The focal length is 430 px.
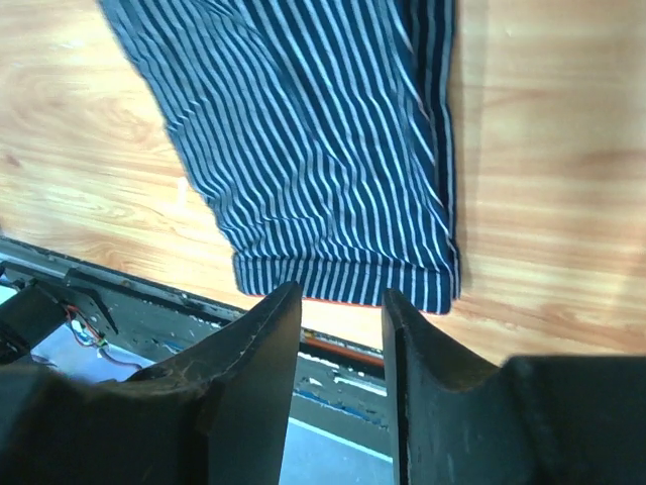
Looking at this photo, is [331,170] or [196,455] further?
[331,170]

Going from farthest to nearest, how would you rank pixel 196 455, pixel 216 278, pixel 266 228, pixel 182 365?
pixel 216 278 > pixel 266 228 > pixel 182 365 > pixel 196 455

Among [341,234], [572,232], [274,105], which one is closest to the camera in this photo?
[572,232]

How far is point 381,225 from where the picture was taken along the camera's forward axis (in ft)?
0.729

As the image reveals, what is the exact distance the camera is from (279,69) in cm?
20.0

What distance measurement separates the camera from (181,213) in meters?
0.330

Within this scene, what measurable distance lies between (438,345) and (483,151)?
122 millimetres

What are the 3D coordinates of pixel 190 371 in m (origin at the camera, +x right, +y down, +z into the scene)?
(-0.023, 0.023, 0.078)

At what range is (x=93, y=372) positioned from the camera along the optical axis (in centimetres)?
73.1

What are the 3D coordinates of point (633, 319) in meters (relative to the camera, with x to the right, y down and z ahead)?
(0.148, 0.037, 0.194)

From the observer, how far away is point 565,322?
0.705ft

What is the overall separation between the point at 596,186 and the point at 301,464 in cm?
48.3

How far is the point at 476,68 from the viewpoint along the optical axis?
164 mm

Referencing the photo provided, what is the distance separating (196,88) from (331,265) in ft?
0.388

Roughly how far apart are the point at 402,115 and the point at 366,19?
1.61 inches

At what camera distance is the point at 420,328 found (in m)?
0.098

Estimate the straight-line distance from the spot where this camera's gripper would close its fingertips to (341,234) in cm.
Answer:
9.0

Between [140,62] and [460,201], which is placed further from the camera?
[140,62]

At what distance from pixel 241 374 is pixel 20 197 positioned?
481 millimetres

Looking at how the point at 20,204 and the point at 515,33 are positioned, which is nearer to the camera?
the point at 515,33

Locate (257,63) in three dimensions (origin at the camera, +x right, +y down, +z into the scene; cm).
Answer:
(-3.0, -8.4, 20.5)

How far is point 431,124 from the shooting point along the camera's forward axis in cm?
17.9

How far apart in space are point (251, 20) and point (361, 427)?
33.8cm

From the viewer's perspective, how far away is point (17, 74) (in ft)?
1.061

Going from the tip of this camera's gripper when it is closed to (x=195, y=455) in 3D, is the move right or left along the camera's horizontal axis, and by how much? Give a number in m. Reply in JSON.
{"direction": "left", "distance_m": 0.023}

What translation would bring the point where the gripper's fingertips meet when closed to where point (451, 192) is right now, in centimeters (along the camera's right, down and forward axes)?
(5.4, -4.0, 4.8)

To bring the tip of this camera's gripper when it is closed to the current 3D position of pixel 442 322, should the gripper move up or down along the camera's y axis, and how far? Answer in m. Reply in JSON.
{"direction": "down", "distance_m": 0.032}
